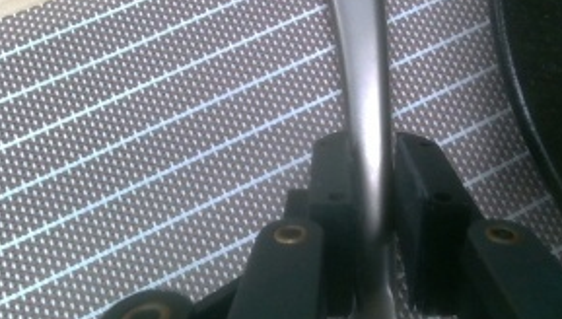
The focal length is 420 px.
The slim brushed-metal utensil handle at (360, 55) is how far from the camera? Measure in cm. Answer: 9.9 centimeters.
The striped brown-and-white woven placemat at (113, 133) is how far from the camera? Measure in cm. Answer: 12.0 centimeters.
The spot at (144, 78) is how far from the camera? Measure in cm. Answer: 12.2 centimeters.
The spot at (245, 246) is how far from the camera? Measure in cm. Answer: 11.0 centimeters.
The spot at (500, 35) is how far from the camera? Measure in cm. Answer: 8.9 centimeters.
The spot at (543, 98) is how far from the camera? Measure in cm. Answer: 8.7 centimeters.
How far away does the spot at (78, 115) sit from the point where this was shot? Measure in cm. Answer: 12.2 centimeters.
